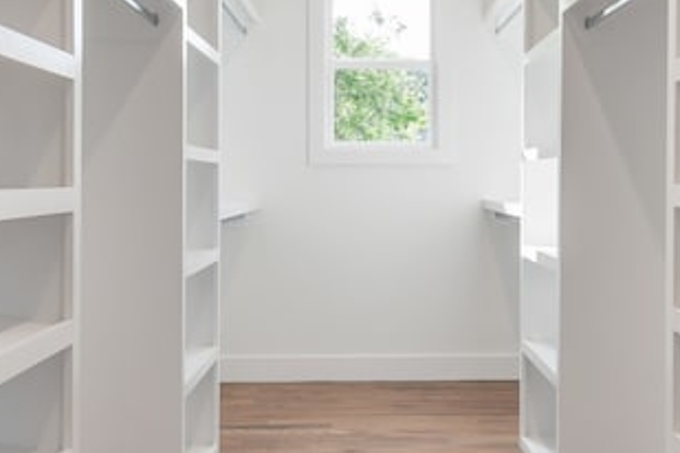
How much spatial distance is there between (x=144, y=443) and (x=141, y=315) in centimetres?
38

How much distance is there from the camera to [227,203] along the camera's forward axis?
427cm

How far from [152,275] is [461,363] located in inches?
90.8

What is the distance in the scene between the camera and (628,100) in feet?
8.61

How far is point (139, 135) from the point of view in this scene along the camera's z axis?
102 inches

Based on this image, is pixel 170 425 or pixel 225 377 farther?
pixel 225 377

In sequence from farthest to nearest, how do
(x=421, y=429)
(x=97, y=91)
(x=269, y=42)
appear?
1. (x=269, y=42)
2. (x=421, y=429)
3. (x=97, y=91)

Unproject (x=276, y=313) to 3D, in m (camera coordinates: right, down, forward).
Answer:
(-0.32, 0.44, 4.59)

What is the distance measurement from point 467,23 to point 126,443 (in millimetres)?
2765

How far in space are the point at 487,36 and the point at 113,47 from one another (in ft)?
7.86

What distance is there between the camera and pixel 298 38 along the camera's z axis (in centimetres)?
452

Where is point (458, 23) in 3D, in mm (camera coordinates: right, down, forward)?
(614, -1051, 4482)

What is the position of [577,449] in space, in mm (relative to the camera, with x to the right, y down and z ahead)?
(729, 681, 2722)

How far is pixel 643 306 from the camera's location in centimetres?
269

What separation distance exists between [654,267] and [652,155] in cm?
34

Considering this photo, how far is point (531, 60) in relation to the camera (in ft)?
10.4

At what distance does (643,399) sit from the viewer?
2714 mm

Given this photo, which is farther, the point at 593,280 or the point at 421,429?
the point at 421,429

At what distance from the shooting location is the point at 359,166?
4534 mm

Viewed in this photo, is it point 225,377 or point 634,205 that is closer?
point 634,205

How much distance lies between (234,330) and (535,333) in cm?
178

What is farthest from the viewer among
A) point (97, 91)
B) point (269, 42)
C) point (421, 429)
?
point (269, 42)

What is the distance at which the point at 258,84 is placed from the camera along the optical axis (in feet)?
14.9
